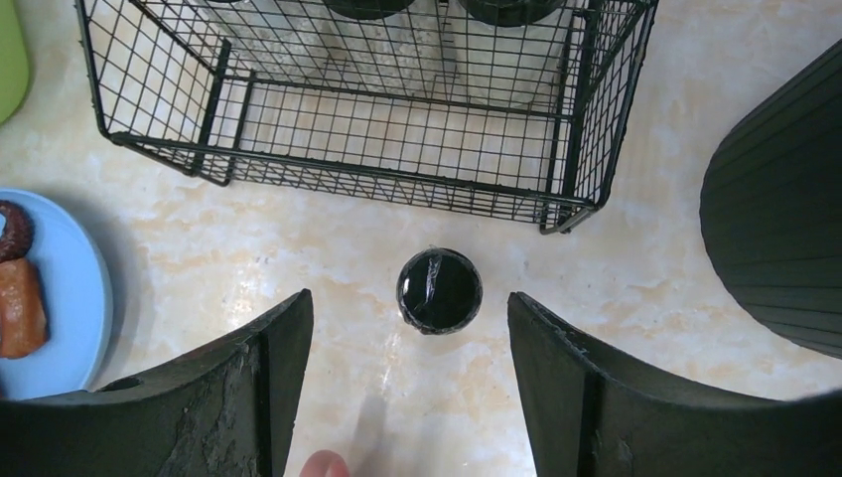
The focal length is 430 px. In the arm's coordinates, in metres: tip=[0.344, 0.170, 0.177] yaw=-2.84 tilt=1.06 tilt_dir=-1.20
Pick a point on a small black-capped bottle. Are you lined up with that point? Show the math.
Small black-capped bottle: at (440, 290)
Going straight down, the gripper lands at: (426, 306)
Offset right in the image ≈ 0.007 m
Offset up in the image ≈ 0.007 m
Image right, in the arm's axes = (cos(yaw), sin(yaw)) = (cos(-2.84), sin(-2.84)) = (-0.955, -0.297)
Image up, in the arm's axes = (-sin(yaw), cos(yaw)) = (0.297, -0.955)
Move = offset right × image right + offset up × image up = 0.007 × (-0.955, -0.297) + 0.007 × (0.297, -0.955) = (-0.005, -0.009) m
Target = tip + move = (0.344, 0.170) + (-0.005, -0.009) = (0.339, 0.161) m
Length of the move = √((-0.005)² + (-0.009)²) = 0.010 m
Lined up (within 0.02 m)? 0.010 < 0.02, so yes
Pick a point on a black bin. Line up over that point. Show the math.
Black bin: at (784, 229)
Going straight down, the gripper lands at: (426, 306)
Offset right in the image ≈ 0.177 m
Offset up in the image ≈ 0.037 m
Image right, in the arm's axes = (cos(yaw), sin(yaw)) = (cos(-2.84), sin(-2.84)) = (-0.955, -0.297)
Image up, in the arm's axes = (-sin(yaw), cos(yaw)) = (0.297, -0.955)
Move = offset right × image right + offset up × image up = 0.177 × (-0.955, -0.297) + 0.037 × (0.297, -0.955) = (-0.158, -0.088) m
Target = tip + move = (0.344, 0.170) + (-0.158, -0.088) = (0.186, 0.082) m
Length of the move = √((-0.158)² + (-0.088)²) = 0.181 m
Already lined up (within 0.02 m)? 0.181 ≥ 0.02, so no
